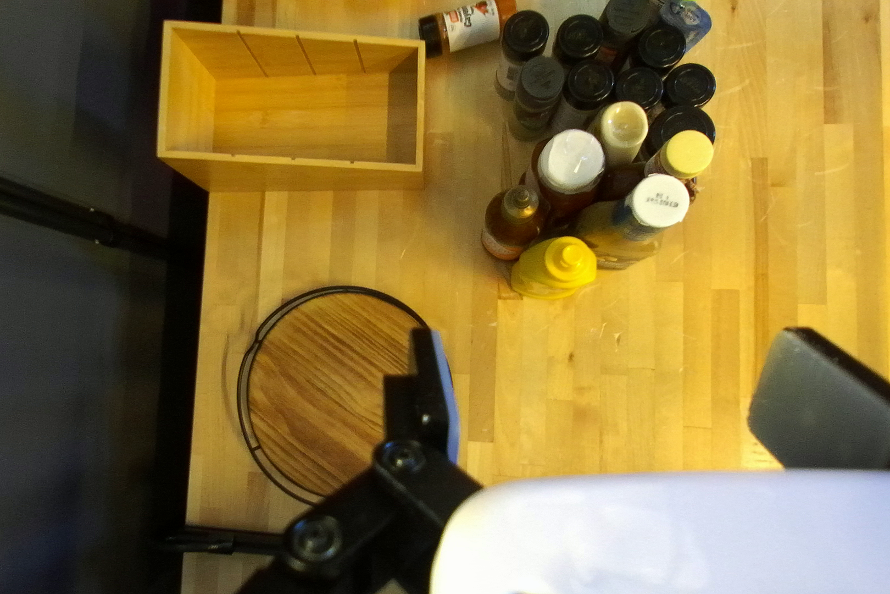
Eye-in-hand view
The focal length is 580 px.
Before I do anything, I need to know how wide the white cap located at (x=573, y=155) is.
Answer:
~2.1 inches
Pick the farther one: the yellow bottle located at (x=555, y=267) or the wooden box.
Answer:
the wooden box
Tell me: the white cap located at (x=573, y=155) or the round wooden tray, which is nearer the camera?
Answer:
the white cap
